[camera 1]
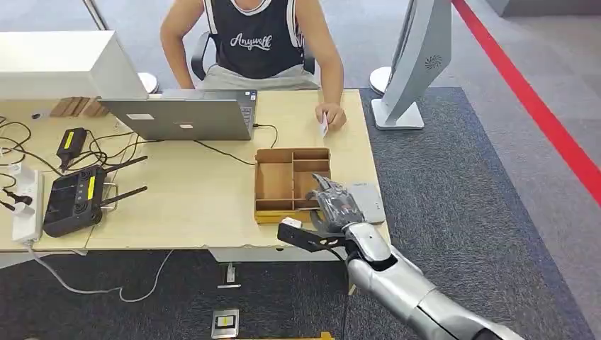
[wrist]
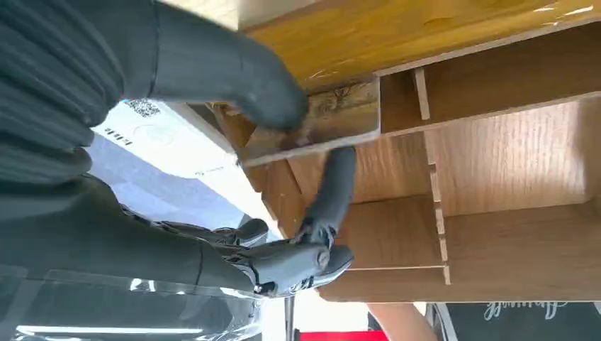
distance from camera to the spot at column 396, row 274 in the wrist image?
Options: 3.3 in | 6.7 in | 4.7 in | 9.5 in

9.5 in

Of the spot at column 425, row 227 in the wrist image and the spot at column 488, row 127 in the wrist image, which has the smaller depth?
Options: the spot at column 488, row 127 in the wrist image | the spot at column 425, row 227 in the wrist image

the spot at column 488, row 127 in the wrist image

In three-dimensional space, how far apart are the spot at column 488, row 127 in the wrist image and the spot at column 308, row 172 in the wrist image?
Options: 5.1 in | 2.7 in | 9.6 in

5.1 in

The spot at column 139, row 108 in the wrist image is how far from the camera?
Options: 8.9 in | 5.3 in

8.9 in

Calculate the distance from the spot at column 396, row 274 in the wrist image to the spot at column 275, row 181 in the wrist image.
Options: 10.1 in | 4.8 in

4.8 in

